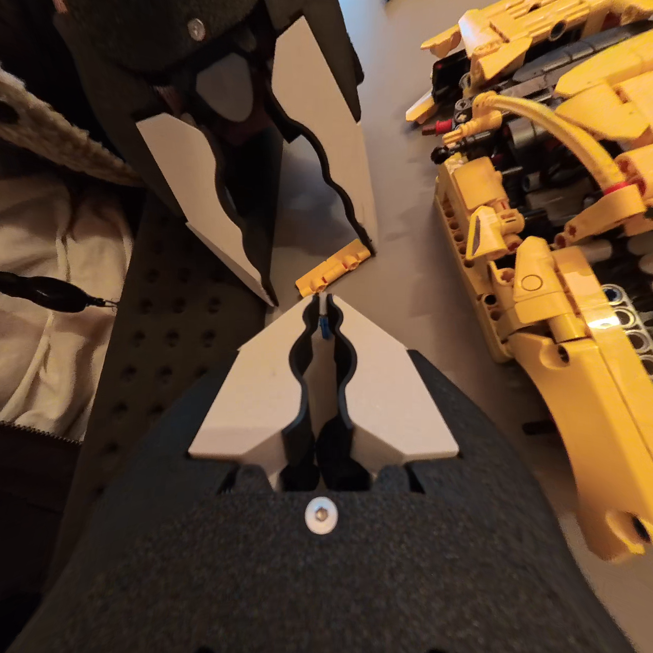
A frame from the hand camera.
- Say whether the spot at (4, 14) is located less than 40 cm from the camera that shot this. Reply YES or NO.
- YES
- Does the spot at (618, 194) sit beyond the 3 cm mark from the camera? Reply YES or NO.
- YES
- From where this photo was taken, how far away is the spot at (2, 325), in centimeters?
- 20.0 cm
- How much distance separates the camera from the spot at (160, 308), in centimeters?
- 17.2 cm
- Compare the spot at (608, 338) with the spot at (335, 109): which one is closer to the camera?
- The spot at (608, 338)
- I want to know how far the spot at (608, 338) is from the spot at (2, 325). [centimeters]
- 34.3 cm
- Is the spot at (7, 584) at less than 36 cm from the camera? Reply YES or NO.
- YES
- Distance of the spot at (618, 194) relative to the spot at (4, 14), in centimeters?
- 32.1 cm
